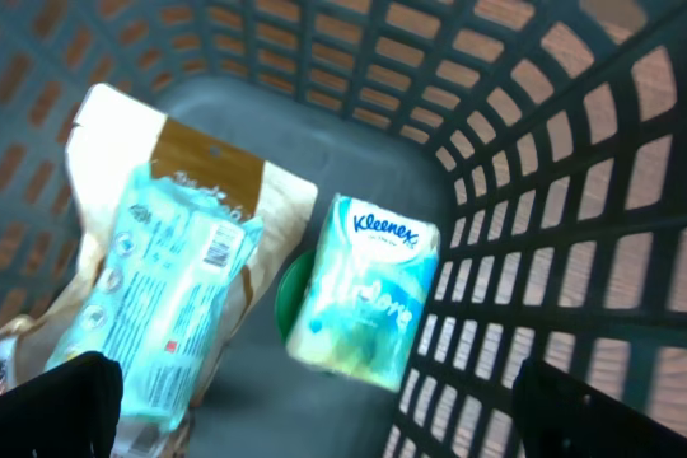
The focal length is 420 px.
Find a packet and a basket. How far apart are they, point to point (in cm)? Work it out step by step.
Packet: at (146, 322), depth ≈ 20.9 cm
Basket: at (508, 116), depth ≈ 21.4 cm
Gap across the image ≈ 21.4 cm
Depth gap = 21.4 - 20.9 = 0.5 cm
Total distance = sqrt(gap across the image^2 + depth gap^2) = sqrt(21.4^2 + 0.5^2) = 21.4 cm
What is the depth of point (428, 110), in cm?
25.2
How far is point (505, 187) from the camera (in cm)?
23.0
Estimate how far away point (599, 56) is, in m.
0.16
